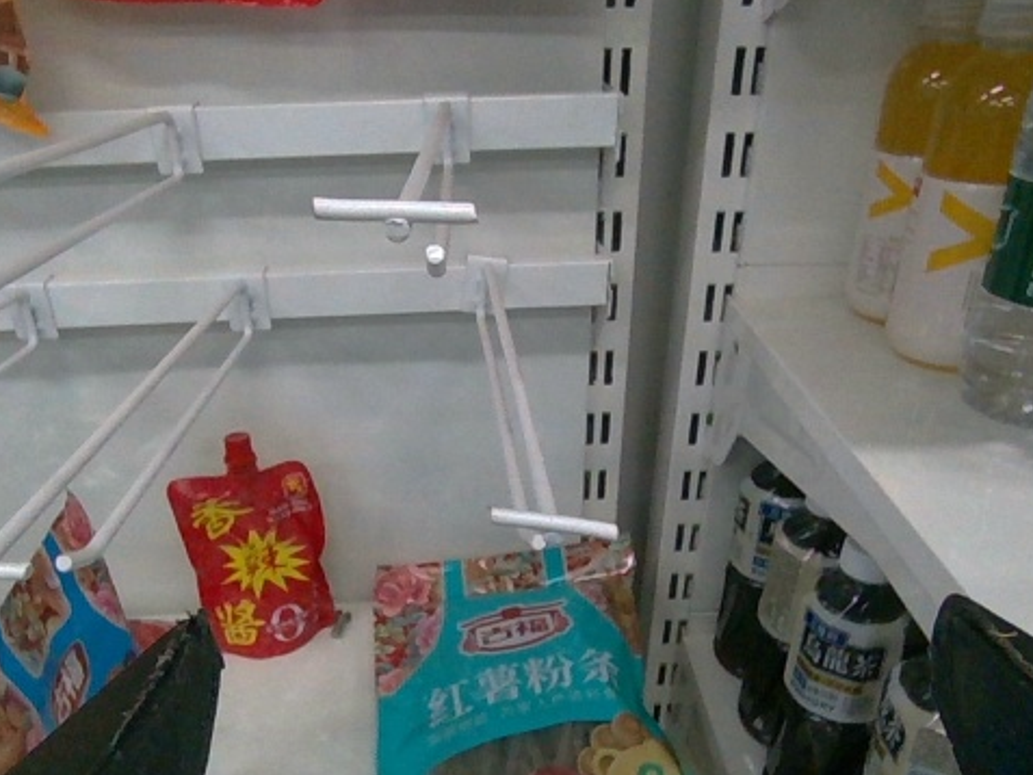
Q1. Does the dark cola bottle at pixel [850, 633] sit sideways between the red pouch and the image's left edge?
A1. no

Q2. A gripper sweeps horizontally across the image from the right edge to the left edge. Which does it pass first, the dark cola bottle at pixel [850, 633] or the red pouch?
A2. the dark cola bottle

